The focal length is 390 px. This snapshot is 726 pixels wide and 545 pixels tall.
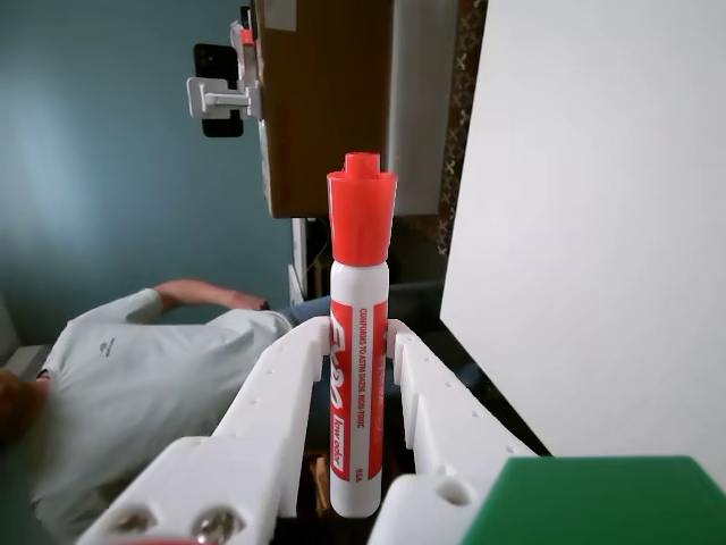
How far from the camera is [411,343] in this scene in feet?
0.414

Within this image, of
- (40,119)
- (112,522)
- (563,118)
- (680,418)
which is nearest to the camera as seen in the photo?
(112,522)

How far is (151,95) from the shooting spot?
3.031 meters

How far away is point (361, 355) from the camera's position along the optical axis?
0.147 m

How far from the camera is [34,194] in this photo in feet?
10.237

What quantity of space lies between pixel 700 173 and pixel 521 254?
0.580 feet

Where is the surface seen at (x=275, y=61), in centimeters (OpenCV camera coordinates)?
(-16.3, -40.8, 74.5)

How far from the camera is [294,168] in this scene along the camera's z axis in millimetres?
838

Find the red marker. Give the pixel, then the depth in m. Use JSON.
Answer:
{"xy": [360, 363], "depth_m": 0.148}

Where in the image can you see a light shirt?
(126, 387)

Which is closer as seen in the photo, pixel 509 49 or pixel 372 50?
pixel 509 49

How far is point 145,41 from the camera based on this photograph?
9.521 feet

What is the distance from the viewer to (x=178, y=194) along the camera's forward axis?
3355mm

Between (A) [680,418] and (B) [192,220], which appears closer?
(A) [680,418]

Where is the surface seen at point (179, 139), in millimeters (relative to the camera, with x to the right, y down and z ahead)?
(-1463, -1119, 3179)

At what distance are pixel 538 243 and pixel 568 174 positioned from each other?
0.068 m

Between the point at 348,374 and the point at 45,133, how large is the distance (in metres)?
3.858

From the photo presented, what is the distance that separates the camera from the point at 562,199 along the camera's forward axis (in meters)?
0.332

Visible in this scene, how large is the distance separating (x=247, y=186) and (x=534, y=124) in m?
3.405
